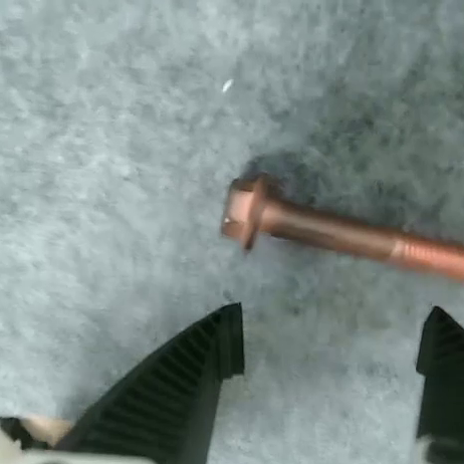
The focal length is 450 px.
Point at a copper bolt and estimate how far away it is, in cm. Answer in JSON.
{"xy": [352, 236], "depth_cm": 12.0}
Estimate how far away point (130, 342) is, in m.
0.165
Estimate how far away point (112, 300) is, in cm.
15.4
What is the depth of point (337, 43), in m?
0.105
